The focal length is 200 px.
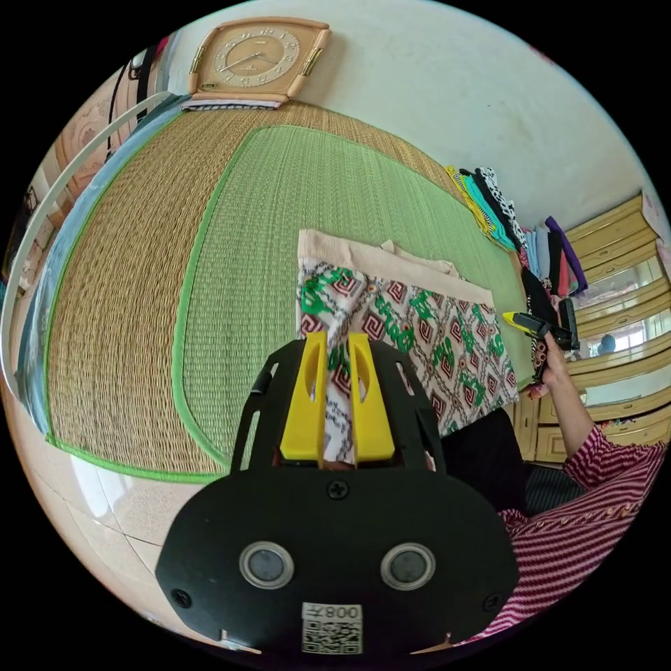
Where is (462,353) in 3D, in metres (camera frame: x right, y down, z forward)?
(0.299, 0.029, 0.423)

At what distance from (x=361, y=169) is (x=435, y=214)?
288mm

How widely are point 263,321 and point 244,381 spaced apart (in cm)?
8.7

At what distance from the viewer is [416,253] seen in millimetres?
433

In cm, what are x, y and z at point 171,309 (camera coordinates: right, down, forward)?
(-23.6, -4.4, 21.1)

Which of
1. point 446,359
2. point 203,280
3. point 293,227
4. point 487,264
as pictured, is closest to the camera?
point 203,280

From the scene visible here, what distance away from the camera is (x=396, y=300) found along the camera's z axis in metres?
0.352

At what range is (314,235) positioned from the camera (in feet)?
1.039

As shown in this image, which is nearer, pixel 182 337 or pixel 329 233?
pixel 182 337

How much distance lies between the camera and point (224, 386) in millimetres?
224

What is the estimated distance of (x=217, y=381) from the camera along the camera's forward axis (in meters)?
0.221

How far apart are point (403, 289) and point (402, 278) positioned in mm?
25

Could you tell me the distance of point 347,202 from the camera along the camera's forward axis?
0.375 meters

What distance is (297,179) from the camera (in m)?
0.335

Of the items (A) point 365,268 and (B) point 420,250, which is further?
(B) point 420,250

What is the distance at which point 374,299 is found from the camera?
332mm

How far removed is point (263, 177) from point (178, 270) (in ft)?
0.867

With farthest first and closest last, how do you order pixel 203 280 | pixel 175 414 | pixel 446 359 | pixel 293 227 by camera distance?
pixel 446 359, pixel 293 227, pixel 203 280, pixel 175 414

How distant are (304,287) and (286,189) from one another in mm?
238

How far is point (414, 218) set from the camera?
1.533 feet

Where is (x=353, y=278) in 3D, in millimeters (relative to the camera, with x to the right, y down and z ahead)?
(23, -107, 322)

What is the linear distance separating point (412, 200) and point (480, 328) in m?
0.442

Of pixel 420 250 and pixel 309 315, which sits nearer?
pixel 309 315
